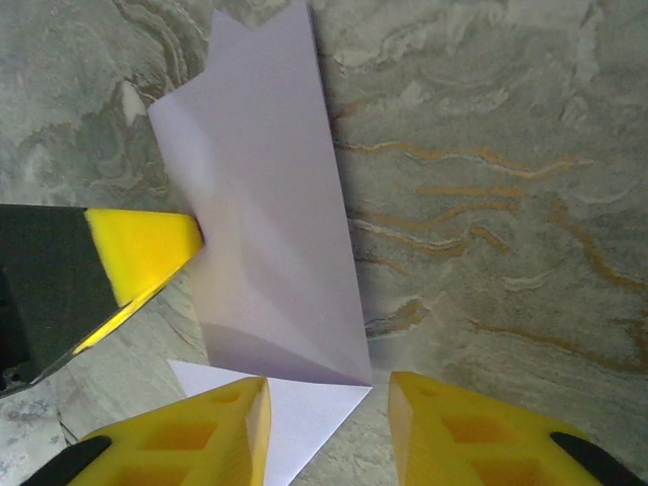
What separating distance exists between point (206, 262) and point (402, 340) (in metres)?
0.09

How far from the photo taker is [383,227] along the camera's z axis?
99 mm

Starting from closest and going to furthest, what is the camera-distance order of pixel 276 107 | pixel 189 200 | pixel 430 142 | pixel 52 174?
pixel 430 142, pixel 276 107, pixel 189 200, pixel 52 174

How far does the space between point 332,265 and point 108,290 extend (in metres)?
0.08

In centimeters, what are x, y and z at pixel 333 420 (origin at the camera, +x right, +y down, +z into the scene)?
(0.3, 6.0, 13.3)

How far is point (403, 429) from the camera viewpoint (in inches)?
3.15

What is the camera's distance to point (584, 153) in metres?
0.07

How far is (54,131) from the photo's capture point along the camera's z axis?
0.26m

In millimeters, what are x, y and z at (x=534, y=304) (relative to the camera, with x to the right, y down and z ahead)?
(42, 12, 79)

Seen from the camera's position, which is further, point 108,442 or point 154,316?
point 154,316

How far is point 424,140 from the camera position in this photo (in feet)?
0.28

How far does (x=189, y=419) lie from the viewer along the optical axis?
7.2 cm

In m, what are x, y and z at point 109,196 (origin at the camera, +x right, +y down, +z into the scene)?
(-0.121, -0.026, 0.221)

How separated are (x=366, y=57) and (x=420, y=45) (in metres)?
0.01

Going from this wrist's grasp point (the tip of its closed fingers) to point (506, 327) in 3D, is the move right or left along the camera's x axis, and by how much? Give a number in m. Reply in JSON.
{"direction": "right", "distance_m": 0.038}

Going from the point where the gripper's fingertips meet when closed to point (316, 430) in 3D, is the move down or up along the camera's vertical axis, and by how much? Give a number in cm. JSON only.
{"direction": "down", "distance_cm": 3.2}

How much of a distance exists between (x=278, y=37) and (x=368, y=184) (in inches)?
1.87

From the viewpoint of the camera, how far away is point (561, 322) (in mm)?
76

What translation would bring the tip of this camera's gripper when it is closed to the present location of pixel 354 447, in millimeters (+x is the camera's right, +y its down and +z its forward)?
(9, 31, 36)

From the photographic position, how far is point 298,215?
11.9cm

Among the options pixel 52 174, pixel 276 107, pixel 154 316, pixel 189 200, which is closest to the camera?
pixel 276 107

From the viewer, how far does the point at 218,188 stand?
0.14 m

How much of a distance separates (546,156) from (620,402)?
48mm

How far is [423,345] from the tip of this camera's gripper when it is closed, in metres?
0.03

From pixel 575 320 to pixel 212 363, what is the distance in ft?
0.51

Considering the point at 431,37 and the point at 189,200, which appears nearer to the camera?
the point at 431,37
